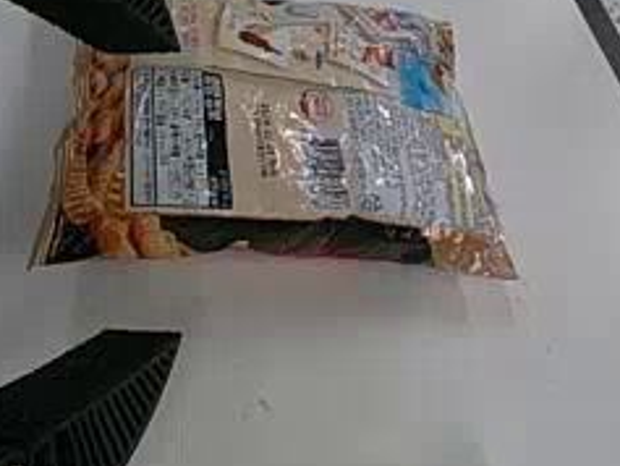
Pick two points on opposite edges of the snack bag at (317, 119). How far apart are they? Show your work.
Real size ≈ 18.5 cm
Edges: (77, 114), (470, 123)
Size in pixels = √((470 - 77)² + (123 - 114)²) = 393 px
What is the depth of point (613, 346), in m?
0.34
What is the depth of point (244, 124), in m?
0.23
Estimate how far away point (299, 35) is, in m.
0.27
